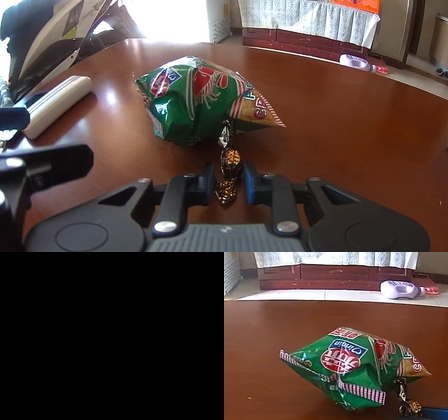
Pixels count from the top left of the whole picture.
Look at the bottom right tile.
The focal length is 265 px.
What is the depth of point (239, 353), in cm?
37.3
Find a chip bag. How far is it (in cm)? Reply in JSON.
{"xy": [353, 370], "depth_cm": 22.8}
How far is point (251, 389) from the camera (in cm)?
30.7
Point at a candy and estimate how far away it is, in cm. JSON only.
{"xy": [408, 404], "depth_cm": 24.2}
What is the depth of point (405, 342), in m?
0.381
